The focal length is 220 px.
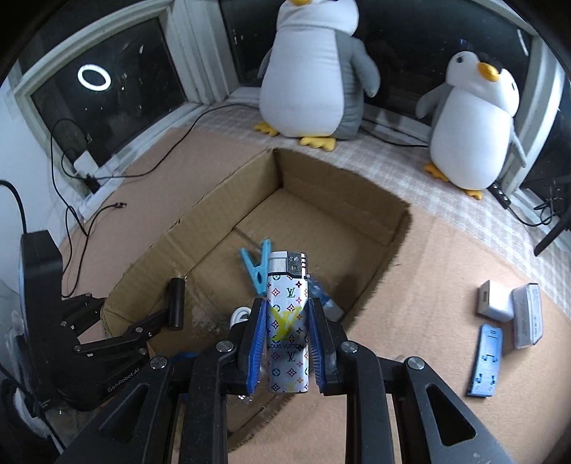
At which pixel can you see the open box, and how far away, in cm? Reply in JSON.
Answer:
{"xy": [343, 210], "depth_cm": 22.3}

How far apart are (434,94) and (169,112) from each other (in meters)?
0.610

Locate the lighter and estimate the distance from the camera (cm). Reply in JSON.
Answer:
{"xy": [287, 321], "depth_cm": 10.8}

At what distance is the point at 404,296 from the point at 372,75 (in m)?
0.292

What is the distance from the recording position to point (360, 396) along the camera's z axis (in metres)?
0.051

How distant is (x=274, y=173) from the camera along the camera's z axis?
0.251 metres

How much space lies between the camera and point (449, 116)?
0.614 feet

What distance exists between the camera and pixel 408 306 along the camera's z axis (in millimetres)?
183

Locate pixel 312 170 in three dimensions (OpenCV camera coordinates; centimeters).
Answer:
(2.6, -8.1, 21.9)

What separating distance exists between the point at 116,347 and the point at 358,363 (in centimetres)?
17.1

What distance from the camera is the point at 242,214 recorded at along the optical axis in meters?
0.249

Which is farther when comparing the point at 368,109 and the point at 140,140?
the point at 140,140

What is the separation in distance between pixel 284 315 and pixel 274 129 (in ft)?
1.125

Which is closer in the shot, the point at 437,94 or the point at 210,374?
the point at 210,374

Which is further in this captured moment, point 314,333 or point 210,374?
point 314,333

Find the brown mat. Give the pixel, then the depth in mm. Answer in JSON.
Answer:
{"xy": [421, 285], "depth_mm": 191}

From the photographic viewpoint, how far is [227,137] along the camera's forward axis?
1.211ft

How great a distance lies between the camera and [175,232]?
0.190 meters

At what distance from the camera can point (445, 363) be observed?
0.146 m

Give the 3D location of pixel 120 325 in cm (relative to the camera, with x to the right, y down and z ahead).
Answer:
(-16.8, 7.8, 16.5)
